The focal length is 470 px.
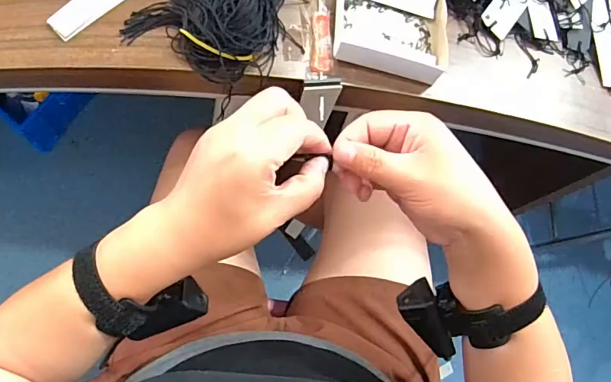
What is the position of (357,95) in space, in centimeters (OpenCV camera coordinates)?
(4.8, -8.4, 41.2)

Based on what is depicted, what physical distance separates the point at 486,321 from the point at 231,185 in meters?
0.208

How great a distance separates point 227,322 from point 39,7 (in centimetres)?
39.2

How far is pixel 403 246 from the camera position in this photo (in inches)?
21.81

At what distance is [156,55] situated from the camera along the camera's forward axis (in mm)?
382

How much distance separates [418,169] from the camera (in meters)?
0.292

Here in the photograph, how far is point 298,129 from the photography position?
281mm

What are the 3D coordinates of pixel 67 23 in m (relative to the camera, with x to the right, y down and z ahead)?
(-0.209, -0.160, 0.372)

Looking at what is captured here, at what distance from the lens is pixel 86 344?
0.289 m

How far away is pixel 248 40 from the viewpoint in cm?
38.1

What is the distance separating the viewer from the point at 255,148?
0.263 m

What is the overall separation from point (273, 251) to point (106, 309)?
82.5 cm

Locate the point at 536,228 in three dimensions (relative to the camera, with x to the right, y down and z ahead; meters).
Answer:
(0.661, 0.090, 1.220)

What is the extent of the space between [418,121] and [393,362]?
11.31 inches

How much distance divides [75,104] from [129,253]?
0.926 m

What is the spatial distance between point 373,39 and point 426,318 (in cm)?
24.5

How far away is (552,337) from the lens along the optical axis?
32.1 cm

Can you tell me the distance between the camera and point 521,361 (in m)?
0.320
